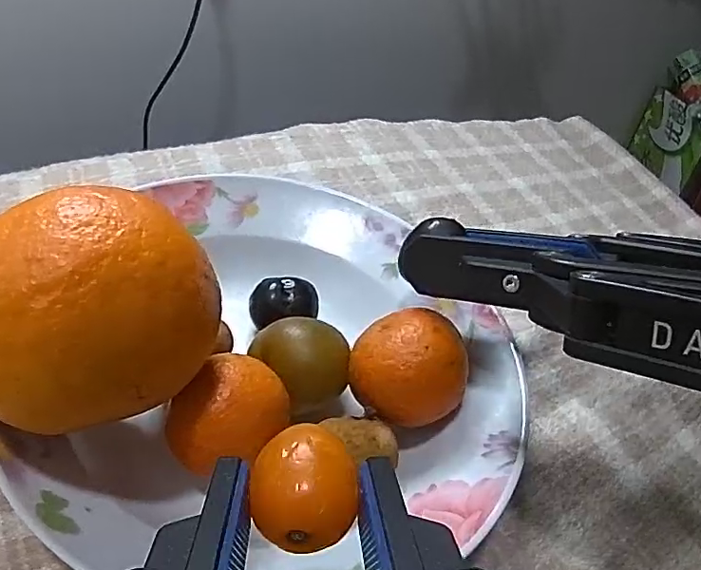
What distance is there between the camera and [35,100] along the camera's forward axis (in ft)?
1.299

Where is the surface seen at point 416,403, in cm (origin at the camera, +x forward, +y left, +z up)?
(17.3, -2.0, -3.5)

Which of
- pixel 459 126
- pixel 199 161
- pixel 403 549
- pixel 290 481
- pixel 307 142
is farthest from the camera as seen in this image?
pixel 459 126

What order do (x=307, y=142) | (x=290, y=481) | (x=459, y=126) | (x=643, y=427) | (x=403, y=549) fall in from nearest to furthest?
(x=403, y=549) → (x=290, y=481) → (x=643, y=427) → (x=307, y=142) → (x=459, y=126)

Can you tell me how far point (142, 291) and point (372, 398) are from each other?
8.4 cm

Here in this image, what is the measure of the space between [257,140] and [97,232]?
23.8 cm

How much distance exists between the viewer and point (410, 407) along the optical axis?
0.174m

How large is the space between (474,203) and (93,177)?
215mm

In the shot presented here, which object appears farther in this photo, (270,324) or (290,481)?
(270,324)

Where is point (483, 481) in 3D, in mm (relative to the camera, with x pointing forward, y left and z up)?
(163, -40, -57)

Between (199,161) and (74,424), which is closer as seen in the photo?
(74,424)

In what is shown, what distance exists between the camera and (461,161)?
1.239ft

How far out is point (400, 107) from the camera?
1.937 feet

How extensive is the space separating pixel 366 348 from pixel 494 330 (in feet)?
0.184

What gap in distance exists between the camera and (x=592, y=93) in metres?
0.719

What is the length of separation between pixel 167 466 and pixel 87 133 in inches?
14.34

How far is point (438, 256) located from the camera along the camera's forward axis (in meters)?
0.176

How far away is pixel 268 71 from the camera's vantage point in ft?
1.607

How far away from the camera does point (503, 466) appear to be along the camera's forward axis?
0.542ft

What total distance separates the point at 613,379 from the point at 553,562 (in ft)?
0.346

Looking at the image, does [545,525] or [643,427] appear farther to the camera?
[643,427]

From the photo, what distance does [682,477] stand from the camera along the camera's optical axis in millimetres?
214

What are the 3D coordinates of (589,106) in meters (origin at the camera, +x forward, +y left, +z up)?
(0.734, -0.330, 0.247)
